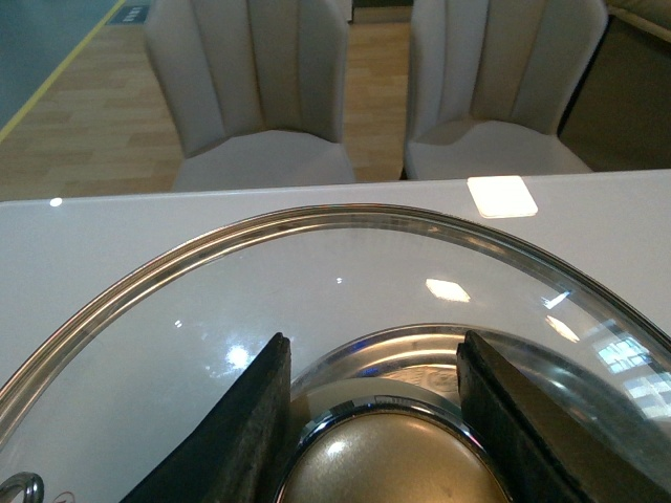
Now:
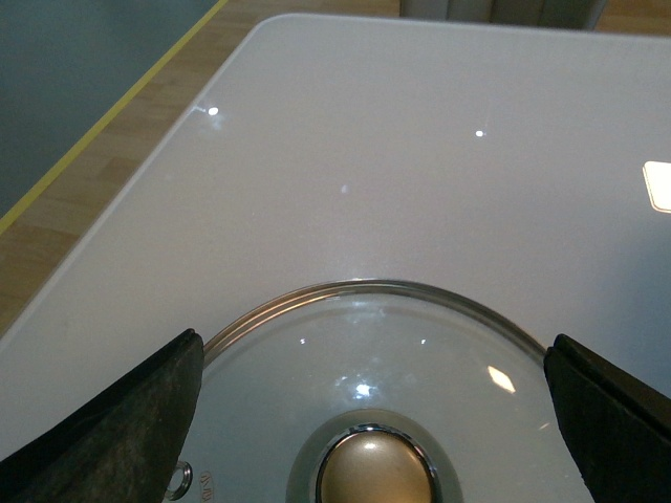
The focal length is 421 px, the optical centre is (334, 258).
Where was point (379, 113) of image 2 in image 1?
[61, 316]
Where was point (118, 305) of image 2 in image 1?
out of view
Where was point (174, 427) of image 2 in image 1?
on the gripper
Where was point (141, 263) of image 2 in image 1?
out of view
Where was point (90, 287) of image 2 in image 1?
out of view
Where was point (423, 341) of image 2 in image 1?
out of view
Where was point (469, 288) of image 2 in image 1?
out of view
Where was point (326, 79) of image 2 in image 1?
[21, 281]
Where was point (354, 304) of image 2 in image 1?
out of view
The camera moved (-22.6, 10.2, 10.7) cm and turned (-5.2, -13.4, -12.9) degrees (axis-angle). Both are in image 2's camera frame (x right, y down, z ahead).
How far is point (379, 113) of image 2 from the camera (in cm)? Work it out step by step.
Same point in image 1: (61, 316)
Lens distortion: small
Corrected for the turn = (61, 316) rotated by (5.2, 13.4, 12.9) degrees = (183, 228)
Shift in x = 183 − 379 = -196 px
Pixels from centre = 183 − 334 = -151 px
Depth = (focal length × move right − pixels from centre × move ahead) / shift = (421 × (-22.6) − (-151) × 10.7) / (-196) = (-9514.6 − (-1615.7)) / (-196) = -7898.9 / (-196) = 40.3 cm
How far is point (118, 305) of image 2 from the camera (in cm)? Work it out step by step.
Same point in image 1: out of view, so can't triangulate
Depth by eye ≈ 27.8 cm
